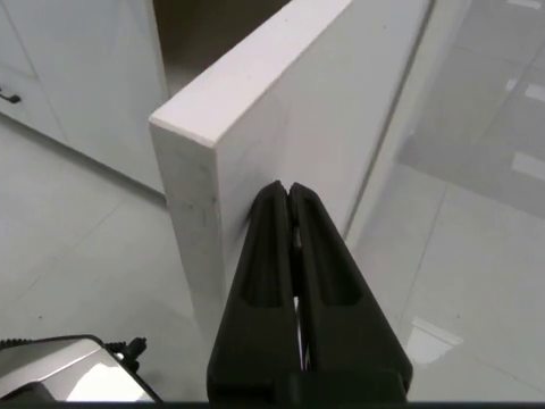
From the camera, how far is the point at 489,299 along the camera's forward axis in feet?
2.849

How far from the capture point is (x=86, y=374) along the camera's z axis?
504 millimetres

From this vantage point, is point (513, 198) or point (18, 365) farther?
point (513, 198)

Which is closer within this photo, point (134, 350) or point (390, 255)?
point (134, 350)

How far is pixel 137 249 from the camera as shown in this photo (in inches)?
35.67

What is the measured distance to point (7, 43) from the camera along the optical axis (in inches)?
33.54

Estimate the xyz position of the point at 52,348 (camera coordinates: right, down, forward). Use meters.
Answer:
(-0.313, 0.205, 0.516)

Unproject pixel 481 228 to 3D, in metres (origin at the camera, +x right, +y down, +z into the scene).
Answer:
(0.550, 0.065, 0.985)

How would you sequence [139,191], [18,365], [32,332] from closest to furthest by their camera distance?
[18,365], [32,332], [139,191]

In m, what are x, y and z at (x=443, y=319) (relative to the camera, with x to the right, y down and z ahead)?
(0.380, 0.258, 0.832)

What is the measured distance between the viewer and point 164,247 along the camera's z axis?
0.911m

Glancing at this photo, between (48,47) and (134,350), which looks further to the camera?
(48,47)

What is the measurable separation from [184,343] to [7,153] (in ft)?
2.722

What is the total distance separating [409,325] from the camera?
32.26 inches

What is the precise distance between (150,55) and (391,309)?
2.363 ft

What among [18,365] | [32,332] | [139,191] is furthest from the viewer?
[139,191]

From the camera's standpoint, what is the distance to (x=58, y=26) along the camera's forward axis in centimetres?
69.9

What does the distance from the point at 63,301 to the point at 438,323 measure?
83.7 centimetres

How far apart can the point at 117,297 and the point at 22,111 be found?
66.7 cm

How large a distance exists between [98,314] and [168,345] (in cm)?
17.5

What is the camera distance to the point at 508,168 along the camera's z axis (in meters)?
1.015

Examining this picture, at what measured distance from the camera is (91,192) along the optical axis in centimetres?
101.1

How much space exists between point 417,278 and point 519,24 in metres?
0.596
